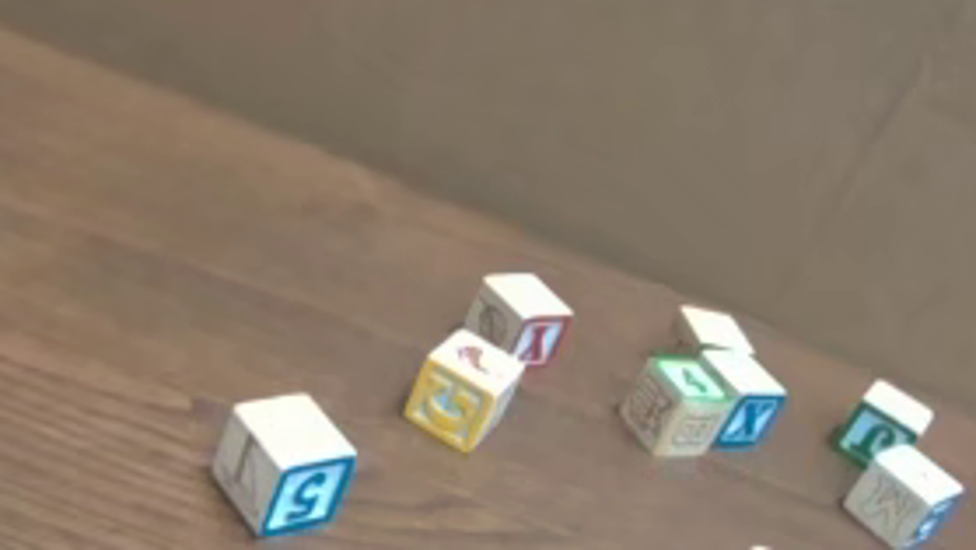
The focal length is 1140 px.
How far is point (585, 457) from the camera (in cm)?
45.8
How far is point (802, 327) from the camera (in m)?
0.644
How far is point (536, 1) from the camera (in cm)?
58.9
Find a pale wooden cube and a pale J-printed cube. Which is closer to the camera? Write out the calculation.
Pale wooden cube: at (519, 313), depth ≈ 47.6 cm
Pale J-printed cube: at (285, 464), depth ≈ 33.8 cm
Comparison: 33.8 < 47.6
Closer: pale J-printed cube
